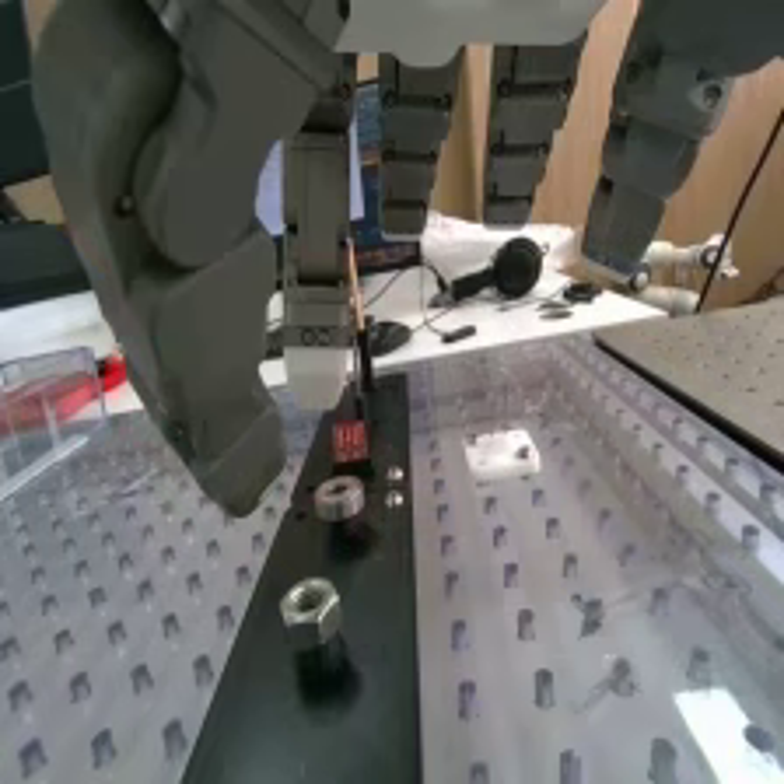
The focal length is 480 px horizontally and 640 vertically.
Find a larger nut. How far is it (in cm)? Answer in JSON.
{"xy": [313, 614], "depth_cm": 15.5}
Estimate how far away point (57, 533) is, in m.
0.297
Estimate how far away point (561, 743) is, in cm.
13.4
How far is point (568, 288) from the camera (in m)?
0.984
